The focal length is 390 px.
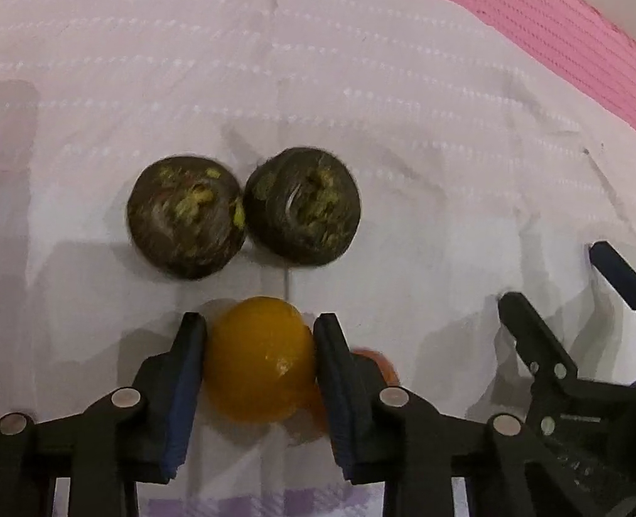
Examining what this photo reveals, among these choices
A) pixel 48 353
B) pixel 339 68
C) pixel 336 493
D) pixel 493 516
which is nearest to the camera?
pixel 493 516

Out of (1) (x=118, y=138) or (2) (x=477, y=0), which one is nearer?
(1) (x=118, y=138)

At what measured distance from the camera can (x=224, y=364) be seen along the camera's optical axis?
0.338 ft

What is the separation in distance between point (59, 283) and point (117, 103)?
0.072 meters

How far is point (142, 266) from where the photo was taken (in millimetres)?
124

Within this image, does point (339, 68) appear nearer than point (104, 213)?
No

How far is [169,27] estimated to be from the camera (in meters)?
0.136

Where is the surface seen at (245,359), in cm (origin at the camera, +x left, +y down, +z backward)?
(1.9, 2.8, -10.2)

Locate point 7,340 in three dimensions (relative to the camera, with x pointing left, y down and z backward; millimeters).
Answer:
(106, 32, -102)

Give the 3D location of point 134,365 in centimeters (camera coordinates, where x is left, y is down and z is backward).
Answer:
(6.1, 3.8, -11.8)

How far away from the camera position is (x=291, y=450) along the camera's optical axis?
5.25 inches

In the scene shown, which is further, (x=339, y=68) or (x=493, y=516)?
(x=339, y=68)

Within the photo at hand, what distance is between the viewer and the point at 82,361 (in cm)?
11.1

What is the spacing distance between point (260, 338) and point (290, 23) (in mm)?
141

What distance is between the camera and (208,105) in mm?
139

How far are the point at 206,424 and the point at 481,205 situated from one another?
15.6 cm

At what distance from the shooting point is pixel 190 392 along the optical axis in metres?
0.091

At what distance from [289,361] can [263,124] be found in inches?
3.63

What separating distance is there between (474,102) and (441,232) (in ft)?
0.267

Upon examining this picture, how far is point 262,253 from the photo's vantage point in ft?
0.456

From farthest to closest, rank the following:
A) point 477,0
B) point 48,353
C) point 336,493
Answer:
point 477,0, point 336,493, point 48,353

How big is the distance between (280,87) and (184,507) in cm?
17.2

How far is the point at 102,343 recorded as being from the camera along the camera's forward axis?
11.5 cm
